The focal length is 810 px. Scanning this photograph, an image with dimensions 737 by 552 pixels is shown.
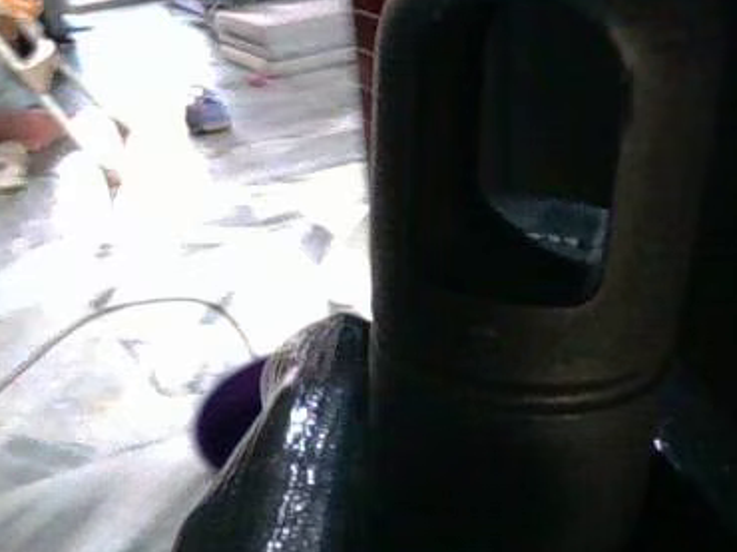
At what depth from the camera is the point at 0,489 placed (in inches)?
51.21

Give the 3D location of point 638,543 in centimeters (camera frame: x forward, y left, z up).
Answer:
(6.4, -2.2, -2.1)

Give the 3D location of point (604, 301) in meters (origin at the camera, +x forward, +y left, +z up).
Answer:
(0.056, -0.016, -0.002)

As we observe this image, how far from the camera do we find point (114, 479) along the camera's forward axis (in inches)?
51.09

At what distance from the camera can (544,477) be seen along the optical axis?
59 mm

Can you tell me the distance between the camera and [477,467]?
60 millimetres

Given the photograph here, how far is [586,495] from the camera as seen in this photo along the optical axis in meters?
0.06

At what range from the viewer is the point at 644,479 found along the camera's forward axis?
6.3 cm

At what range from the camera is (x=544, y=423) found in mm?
57

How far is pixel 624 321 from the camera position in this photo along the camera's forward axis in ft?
0.18

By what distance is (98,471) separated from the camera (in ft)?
4.32
